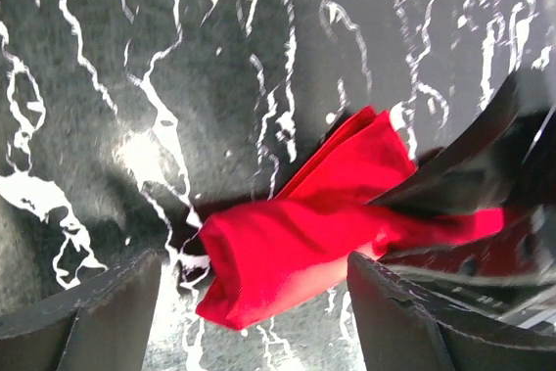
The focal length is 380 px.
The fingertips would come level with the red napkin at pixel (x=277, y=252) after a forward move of 1.8 cm.
